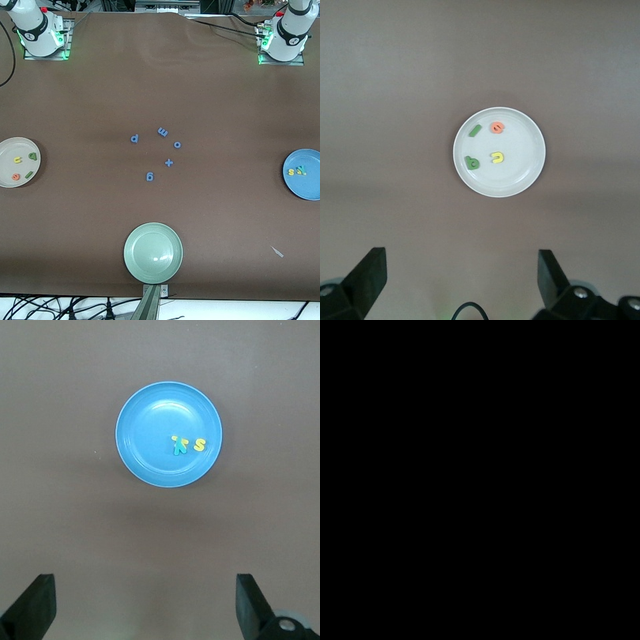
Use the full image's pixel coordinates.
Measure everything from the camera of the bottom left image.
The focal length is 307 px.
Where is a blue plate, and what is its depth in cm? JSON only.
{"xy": [148, 430], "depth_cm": 58.7}
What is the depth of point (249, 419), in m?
0.579
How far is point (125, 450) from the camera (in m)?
0.583
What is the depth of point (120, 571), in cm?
65.4
